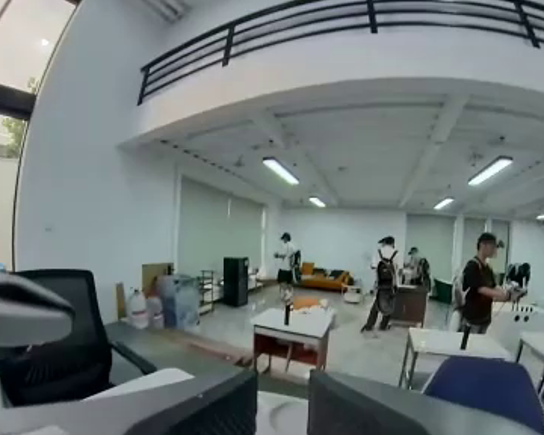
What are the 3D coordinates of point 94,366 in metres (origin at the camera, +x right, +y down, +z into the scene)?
(-0.770, 0.588, 0.698)

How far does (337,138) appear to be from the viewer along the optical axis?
292.1 centimetres

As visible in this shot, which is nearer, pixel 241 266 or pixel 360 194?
pixel 241 266

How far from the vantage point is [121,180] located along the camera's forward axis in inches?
112.82

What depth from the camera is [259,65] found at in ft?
6.07

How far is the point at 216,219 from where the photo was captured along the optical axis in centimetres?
460.5

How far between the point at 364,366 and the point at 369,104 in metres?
2.78

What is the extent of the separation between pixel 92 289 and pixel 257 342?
1294mm

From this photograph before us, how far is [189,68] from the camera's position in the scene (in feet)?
8.32

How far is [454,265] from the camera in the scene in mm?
4428

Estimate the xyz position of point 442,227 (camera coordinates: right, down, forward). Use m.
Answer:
(4.057, 0.100, 4.666)

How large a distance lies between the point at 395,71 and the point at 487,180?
3270 millimetres

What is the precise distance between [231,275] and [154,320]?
1.78 metres

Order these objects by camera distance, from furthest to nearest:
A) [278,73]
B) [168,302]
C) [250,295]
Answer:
[250,295] > [168,302] > [278,73]

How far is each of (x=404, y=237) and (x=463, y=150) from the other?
116.53 inches

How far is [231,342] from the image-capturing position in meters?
2.66

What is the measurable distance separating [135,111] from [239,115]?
4.488 ft

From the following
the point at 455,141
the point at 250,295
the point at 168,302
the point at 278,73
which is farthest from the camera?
the point at 250,295

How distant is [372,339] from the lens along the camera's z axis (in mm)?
2812

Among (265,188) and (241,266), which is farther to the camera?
(265,188)

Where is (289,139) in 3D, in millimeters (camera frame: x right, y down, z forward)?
(220, -1027, 2981)

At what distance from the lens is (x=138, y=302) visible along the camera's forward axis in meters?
2.61

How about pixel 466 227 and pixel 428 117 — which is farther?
pixel 466 227
